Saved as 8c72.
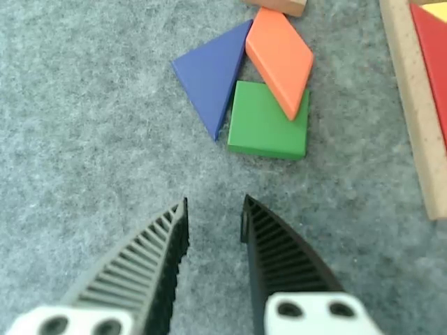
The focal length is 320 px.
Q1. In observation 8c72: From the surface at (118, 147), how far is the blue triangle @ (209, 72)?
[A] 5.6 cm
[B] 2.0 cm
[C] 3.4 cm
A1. [A]

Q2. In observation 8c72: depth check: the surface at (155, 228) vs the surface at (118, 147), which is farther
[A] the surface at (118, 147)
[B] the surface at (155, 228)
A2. [A]

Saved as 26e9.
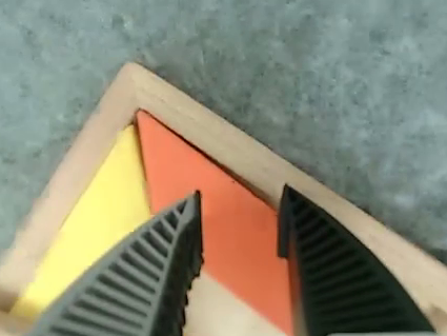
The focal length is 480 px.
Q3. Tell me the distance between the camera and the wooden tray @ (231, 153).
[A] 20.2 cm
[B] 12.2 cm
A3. [B]

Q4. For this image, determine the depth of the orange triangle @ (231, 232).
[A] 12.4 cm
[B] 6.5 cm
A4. [A]

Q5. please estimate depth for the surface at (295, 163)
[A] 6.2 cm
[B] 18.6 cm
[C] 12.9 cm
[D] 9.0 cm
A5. [C]

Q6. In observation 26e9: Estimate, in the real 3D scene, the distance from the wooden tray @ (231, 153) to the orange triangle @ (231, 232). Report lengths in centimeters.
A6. 2.0 cm

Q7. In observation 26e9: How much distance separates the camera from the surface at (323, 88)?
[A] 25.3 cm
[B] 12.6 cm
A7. [B]

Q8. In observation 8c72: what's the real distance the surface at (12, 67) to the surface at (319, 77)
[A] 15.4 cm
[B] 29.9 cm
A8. [A]

